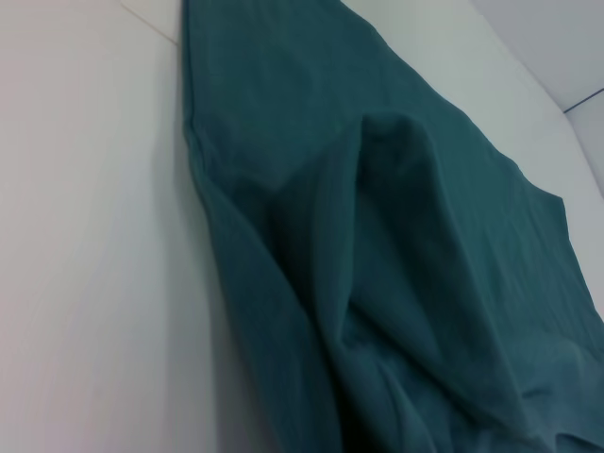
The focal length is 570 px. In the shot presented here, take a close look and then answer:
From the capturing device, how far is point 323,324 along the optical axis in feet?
0.770

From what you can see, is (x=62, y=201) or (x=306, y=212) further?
(x=306, y=212)

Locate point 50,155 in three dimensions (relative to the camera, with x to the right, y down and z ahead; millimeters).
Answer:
(-84, -26, 200)

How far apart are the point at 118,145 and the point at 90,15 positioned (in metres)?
0.065

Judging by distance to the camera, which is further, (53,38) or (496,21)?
(496,21)

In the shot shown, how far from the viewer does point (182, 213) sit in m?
0.233

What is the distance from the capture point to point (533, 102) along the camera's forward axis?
0.869 m

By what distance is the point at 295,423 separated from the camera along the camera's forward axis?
8.53 inches

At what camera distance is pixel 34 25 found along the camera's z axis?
0.222 m

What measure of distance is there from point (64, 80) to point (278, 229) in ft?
0.349

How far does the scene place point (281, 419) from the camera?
215mm

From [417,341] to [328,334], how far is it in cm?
6.6

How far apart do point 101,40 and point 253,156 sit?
8.4 cm

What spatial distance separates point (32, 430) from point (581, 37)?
0.987 meters

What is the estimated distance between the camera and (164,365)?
0.194 metres

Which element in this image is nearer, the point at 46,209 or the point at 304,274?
the point at 46,209

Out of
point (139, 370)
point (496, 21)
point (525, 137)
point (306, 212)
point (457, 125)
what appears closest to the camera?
point (139, 370)

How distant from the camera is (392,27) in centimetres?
54.4

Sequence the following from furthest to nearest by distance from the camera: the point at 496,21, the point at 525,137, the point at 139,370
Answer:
the point at 496,21 > the point at 525,137 > the point at 139,370

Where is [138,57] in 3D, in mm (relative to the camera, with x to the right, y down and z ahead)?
(-70, -77, 258)

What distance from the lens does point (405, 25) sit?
0.575 m

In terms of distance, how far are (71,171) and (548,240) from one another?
50.5cm

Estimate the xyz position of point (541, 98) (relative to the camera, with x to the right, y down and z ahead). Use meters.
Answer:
(0.393, -0.212, 0.931)
